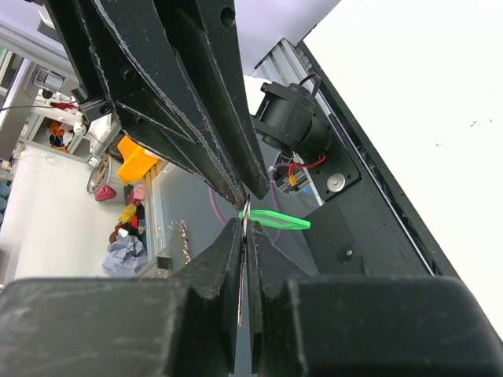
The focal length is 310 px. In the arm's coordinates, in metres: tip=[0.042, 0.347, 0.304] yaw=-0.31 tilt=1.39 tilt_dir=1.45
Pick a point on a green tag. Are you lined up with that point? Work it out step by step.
Green tag: at (268, 217)
Where the gripper would land if lowered vertically: (436, 286)
Offset right in the picture ≈ -0.001 m
Offset up in the picture ≈ 0.008 m
Picture right, in the arm's axes = (cos(yaw), sin(yaw)) = (cos(-0.31), sin(-0.31)) = (0.952, -0.305)
Picture up, in the arm's axes = (-sin(yaw), cos(yaw)) = (0.305, 0.952)
Move = offset right · picture right + offset up · picture up = -0.001 · (0.952, -0.305) + 0.008 · (0.305, 0.952) = (0.001, 0.008) m
Target = tip + move = (0.042, 0.347) + (0.001, 0.008) = (0.043, 0.355) m
Distance to move = √(0.001² + 0.008²) = 0.008 m
Lined up (within 0.02 m)? 0.008 < 0.02, so yes
